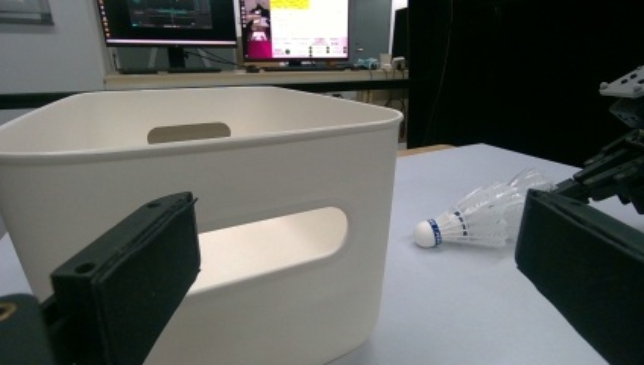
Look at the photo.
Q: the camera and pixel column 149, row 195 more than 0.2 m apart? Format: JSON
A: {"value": false}
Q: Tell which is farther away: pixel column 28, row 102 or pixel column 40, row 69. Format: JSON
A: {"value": "pixel column 40, row 69"}
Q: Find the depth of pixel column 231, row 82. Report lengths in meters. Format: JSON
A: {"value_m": 1.422}
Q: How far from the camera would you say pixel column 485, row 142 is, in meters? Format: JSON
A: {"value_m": 1.445}
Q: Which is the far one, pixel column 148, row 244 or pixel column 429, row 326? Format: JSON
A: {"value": "pixel column 429, row 326"}
